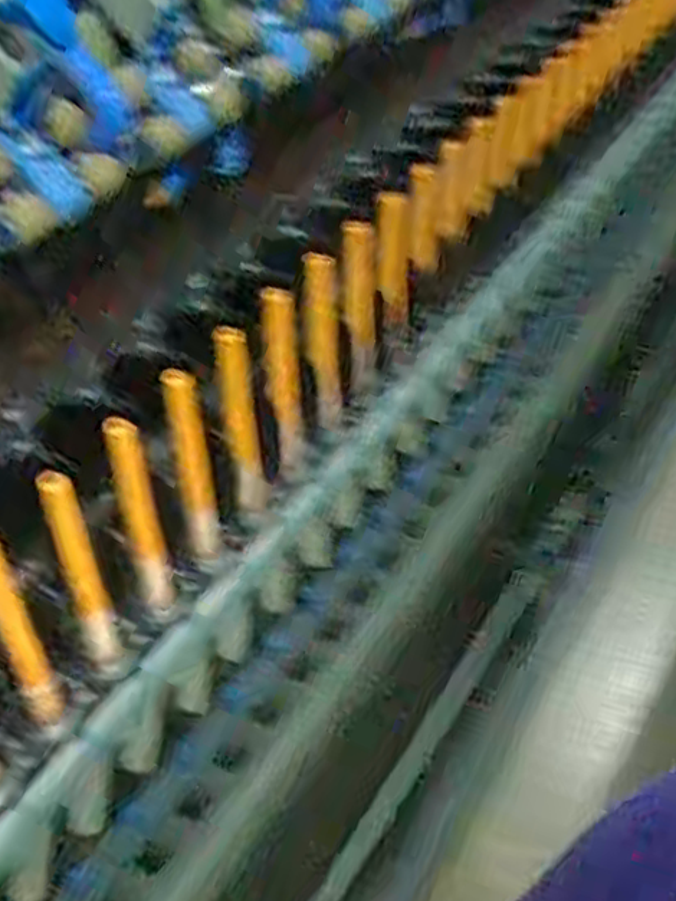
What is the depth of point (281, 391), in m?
0.856
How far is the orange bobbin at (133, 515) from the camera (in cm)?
75.9
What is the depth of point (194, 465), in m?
0.776
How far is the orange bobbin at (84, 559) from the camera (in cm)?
72.0
